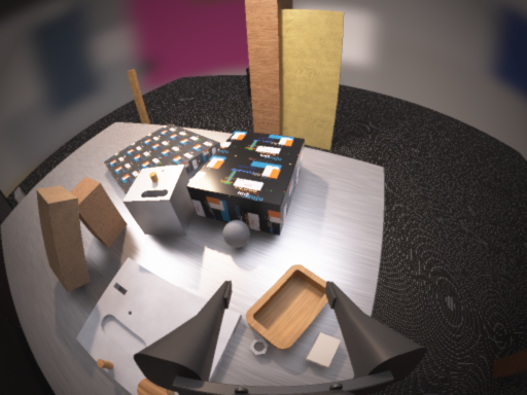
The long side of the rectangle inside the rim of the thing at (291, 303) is 7 cm.
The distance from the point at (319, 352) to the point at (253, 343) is 6 cm.
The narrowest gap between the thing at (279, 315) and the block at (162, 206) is 14 cm.
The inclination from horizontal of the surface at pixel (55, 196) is 35°.
